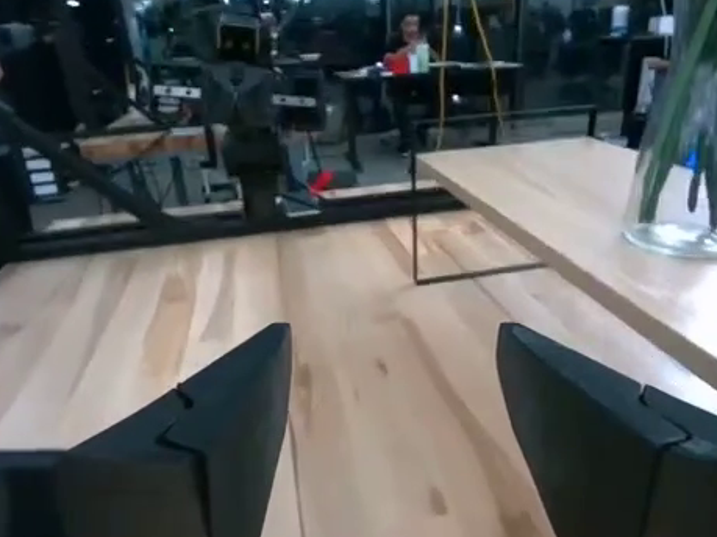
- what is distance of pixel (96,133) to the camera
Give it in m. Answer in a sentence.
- Pixel (96,133) is at a depth of 1.63 metres.
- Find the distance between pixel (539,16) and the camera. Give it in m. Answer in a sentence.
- From the viewpoint of this photo, pixel (539,16) is 3.81 metres away.
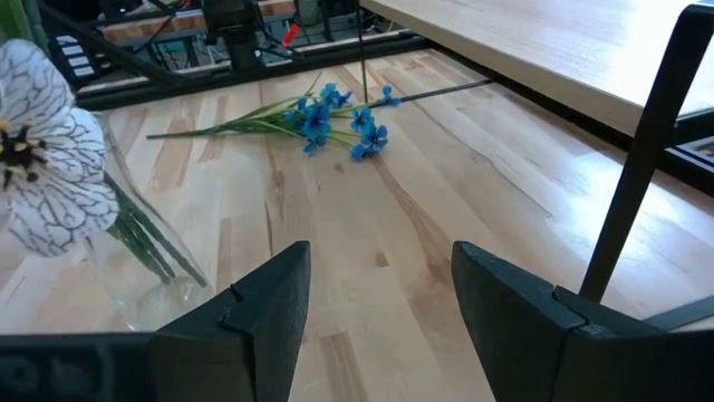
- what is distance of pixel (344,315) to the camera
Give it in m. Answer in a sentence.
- Pixel (344,315) is at a depth of 0.24 metres.
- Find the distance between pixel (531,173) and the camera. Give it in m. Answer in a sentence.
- From the viewpoint of this photo, pixel (531,173) is 0.35 metres away.
